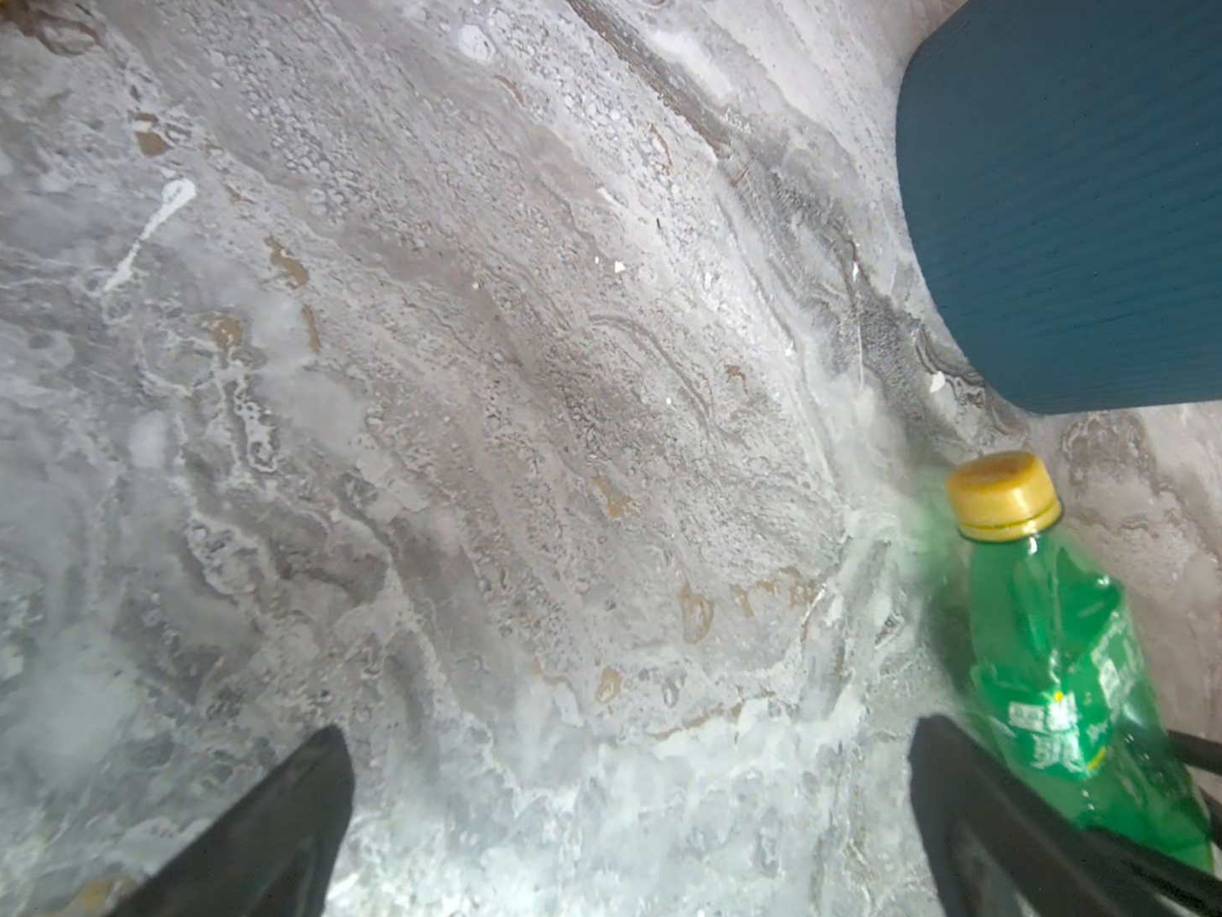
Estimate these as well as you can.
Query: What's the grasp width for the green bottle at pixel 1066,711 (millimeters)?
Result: Approx. 60 millimetres.
